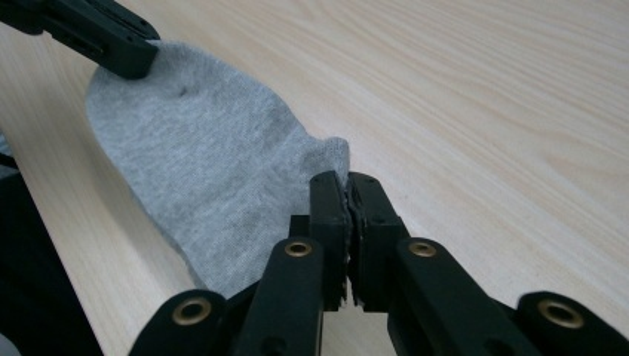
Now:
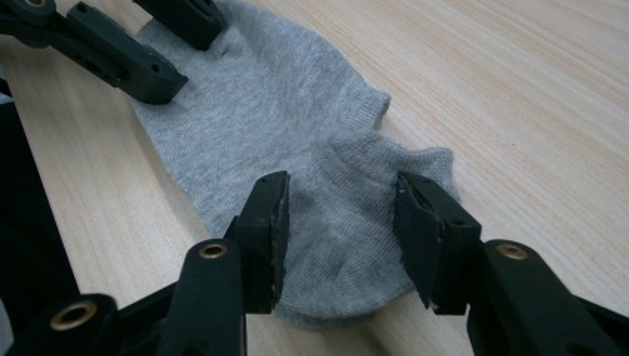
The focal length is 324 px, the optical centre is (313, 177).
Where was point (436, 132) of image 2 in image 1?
hidden
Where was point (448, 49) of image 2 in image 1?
[363, 125]
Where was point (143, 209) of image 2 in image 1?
[139, 268]
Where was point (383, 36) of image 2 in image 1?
[315, 116]
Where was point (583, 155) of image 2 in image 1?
[453, 201]
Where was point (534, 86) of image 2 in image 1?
[422, 151]
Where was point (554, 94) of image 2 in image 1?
[435, 156]
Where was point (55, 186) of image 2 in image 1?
[68, 255]
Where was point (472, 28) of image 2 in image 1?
[380, 107]
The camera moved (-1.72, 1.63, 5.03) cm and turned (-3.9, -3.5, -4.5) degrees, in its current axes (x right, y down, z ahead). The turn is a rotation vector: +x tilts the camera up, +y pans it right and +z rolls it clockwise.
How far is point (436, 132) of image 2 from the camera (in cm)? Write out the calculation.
Match in image 1: hidden, so can't triangulate
Estimated depth ≈ 13.2 cm
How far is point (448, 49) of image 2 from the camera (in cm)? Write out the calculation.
Match in image 1: (363, 125)
Lens distortion: small
With the camera's turn undone = (363, 125) rotated by (3.9, 3.5, 4.5) degrees = (389, 106)
Disparity in x = 389 - 448 = -59 px
Pixels from centre = 389 - 313 = 76 px
Depth = (focal length * move right - pixels from centre * move ahead) / disparity = (324 * (-1.72) - 76 * 5.03) / (-59) = (-557.28 - 382.28) / (-59) = -939.56 / (-59) = 15.9 cm
